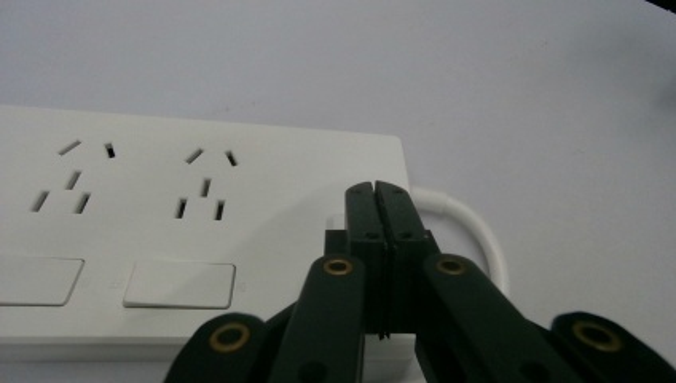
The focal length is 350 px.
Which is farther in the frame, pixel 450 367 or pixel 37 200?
pixel 37 200

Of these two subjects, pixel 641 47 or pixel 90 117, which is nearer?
pixel 90 117

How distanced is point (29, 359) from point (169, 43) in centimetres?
17.3

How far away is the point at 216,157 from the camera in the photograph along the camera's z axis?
0.131 meters

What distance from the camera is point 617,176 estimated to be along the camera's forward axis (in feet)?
0.625

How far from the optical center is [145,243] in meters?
0.108

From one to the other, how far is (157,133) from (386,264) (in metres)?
0.106

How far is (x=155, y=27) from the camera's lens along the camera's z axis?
0.213 m

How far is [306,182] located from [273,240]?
0.088 ft

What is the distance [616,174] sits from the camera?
0.628ft

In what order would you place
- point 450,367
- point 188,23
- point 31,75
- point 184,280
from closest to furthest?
point 450,367 → point 184,280 → point 31,75 → point 188,23

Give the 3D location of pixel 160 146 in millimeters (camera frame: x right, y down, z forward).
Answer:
(-67, -17, 130)

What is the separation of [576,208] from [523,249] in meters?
0.045

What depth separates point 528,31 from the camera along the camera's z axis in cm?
27.4

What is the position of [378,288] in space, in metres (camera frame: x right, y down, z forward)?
(0.009, 0.021, 0.077)

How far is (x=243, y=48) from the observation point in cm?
21.2

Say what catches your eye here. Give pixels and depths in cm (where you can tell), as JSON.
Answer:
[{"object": "cable", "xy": [474, 232]}, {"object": "power strip", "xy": [200, 216], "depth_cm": 11.6}]

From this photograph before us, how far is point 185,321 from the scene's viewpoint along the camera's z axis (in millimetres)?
97
